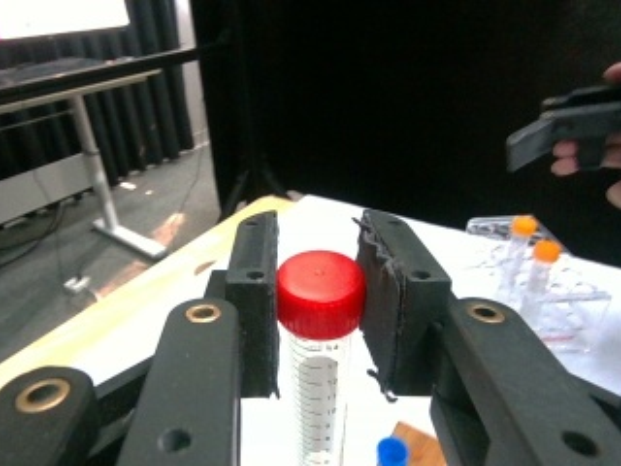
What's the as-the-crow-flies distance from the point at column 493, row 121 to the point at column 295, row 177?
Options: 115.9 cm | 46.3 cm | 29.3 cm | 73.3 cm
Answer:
73.3 cm
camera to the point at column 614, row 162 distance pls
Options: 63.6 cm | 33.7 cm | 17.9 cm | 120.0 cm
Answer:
33.7 cm
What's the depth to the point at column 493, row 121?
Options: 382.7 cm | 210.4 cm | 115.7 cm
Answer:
115.7 cm
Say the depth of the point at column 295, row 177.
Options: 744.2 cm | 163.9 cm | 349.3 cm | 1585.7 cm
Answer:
163.9 cm
